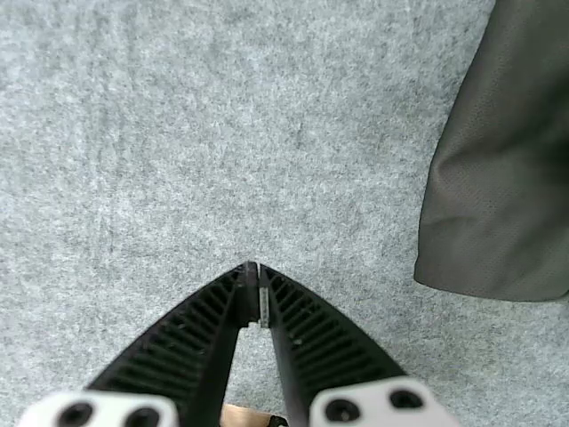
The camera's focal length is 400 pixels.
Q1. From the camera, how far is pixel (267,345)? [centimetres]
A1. About 23.6 cm from the camera.

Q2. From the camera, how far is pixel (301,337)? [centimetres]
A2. About 9.6 cm from the camera.

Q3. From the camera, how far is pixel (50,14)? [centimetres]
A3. About 17.2 cm from the camera.

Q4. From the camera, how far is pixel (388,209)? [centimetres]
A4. About 20.5 cm from the camera.

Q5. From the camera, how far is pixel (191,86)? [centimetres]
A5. About 18.4 cm from the camera.

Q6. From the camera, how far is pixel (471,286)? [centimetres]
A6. About 22.1 cm from the camera.

